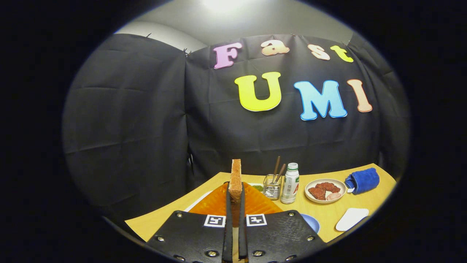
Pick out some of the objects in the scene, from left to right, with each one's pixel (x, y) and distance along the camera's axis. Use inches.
- yellow letter U: [248, 99], 30.4 in
- glass cup: [271, 190], 18.1 in
- white bottle: [291, 182], 14.9 in
- blue letter M: [310, 96], 25.1 in
- brown meat piece: [319, 193], 14.5 in
- brown meat piece: [331, 187], 14.9 in

